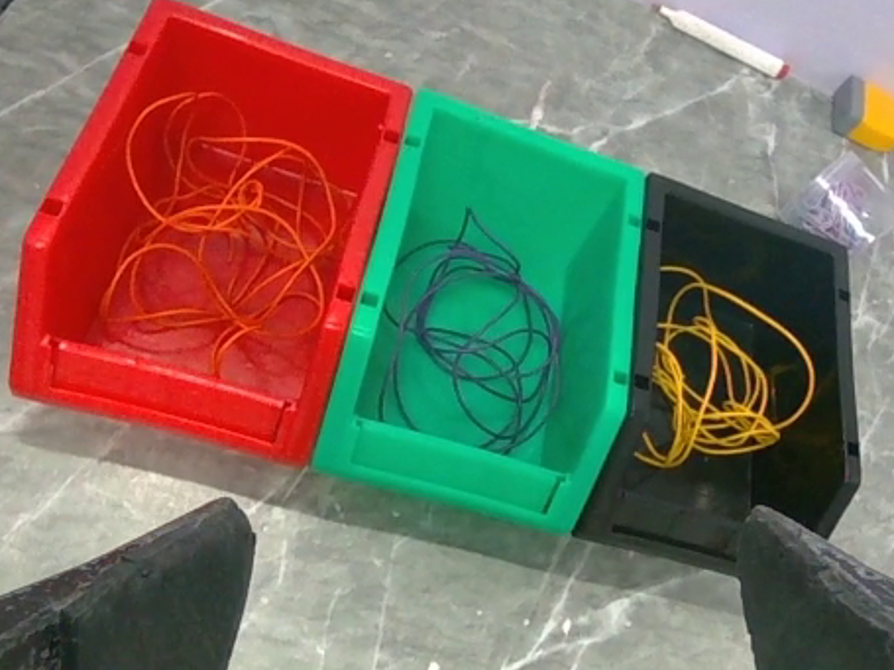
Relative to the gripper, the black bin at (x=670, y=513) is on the right.
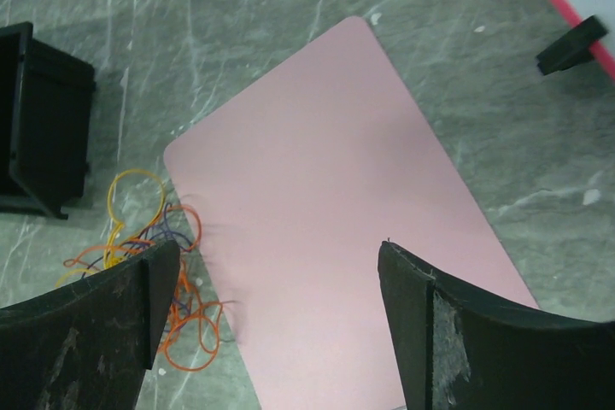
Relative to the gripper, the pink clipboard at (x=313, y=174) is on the right.
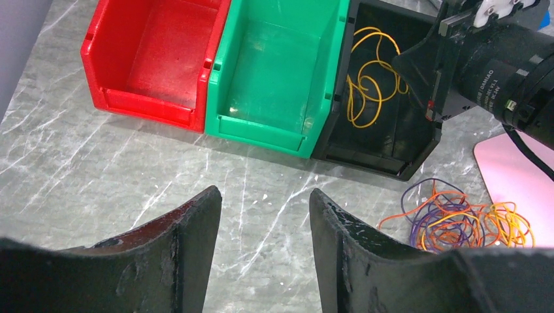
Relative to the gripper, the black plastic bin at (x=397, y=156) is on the right.
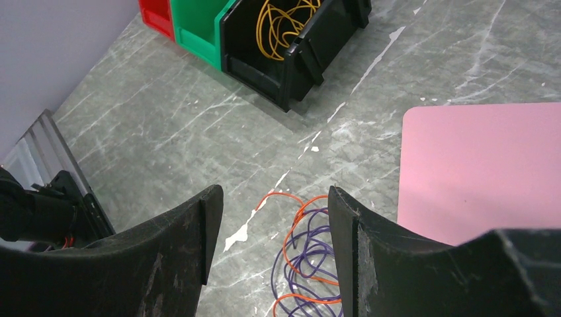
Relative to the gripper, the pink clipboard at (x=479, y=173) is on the right.
